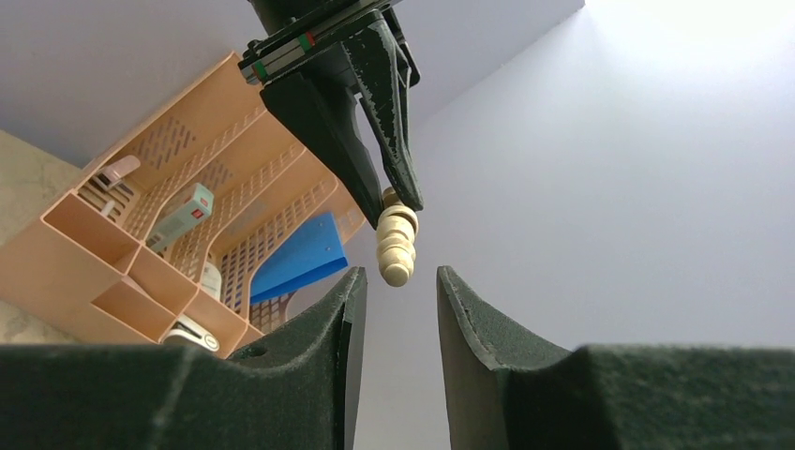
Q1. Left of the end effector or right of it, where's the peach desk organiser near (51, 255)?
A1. Left.

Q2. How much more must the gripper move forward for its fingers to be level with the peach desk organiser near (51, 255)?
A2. 0.129 meters in the pointing direction.

